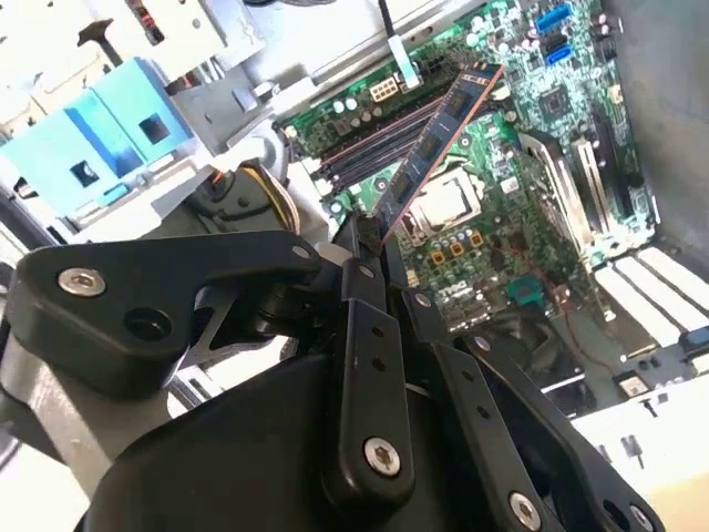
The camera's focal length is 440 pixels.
Is pixel (x=679, y=238) nearer than 0.65 m to the camera or not? Write 1 for yes and 0 for no.
1
Along the viewing direction, how far away is pixel (x=140, y=210)? Answer in a sentence.
Seen from the camera, pixel (x=140, y=210) lies at a depth of 0.22 m.
does pixel (x=602, y=255) sit closer to the lens than pixel (x=558, y=464) does
Write 1 for yes and 0 for no.
0
